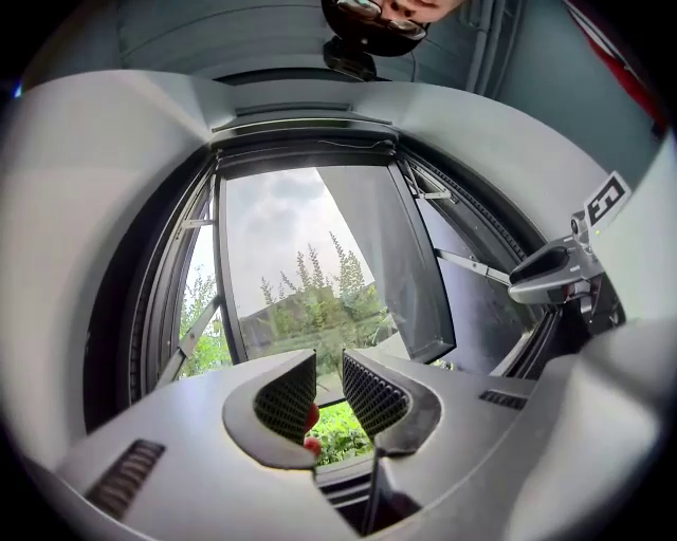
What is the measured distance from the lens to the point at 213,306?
0.32 m

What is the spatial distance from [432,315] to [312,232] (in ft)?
1.68

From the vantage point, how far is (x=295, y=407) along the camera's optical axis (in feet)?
0.26

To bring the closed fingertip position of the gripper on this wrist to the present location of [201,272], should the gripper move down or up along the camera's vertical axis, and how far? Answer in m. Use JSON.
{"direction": "up", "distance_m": 0.050}

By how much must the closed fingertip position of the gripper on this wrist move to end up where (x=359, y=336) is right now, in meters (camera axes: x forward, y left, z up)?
(0.354, -0.059, -0.149)

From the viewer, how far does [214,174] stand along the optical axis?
0.38 meters

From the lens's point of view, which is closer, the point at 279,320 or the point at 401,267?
the point at 279,320

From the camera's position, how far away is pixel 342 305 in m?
0.47

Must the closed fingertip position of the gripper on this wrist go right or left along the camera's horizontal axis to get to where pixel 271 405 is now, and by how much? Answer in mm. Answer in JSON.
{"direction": "left", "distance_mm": 42}

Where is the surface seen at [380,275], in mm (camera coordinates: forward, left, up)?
(511, -140, -16)

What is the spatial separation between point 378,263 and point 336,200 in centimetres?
25.8

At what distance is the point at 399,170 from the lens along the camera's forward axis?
549mm

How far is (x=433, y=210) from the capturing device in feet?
1.63

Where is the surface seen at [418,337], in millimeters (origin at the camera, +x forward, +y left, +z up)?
(505, -286, -238)

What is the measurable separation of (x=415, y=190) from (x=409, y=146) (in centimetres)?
18.5

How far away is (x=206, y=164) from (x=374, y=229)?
561 mm

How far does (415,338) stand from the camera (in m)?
0.50

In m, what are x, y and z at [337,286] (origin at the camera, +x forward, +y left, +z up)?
(0.475, -0.002, -0.049)

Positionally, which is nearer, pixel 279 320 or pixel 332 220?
pixel 279 320

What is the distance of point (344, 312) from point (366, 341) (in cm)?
11.8

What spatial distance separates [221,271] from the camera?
14.61 inches

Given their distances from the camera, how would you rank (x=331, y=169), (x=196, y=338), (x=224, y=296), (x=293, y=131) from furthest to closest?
(x=331, y=169)
(x=293, y=131)
(x=224, y=296)
(x=196, y=338)

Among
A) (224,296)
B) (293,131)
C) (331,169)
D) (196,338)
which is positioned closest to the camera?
(196,338)

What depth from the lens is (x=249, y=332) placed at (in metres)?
0.39

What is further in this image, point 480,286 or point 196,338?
point 480,286

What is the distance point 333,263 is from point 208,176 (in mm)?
453

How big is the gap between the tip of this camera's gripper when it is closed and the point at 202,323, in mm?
326
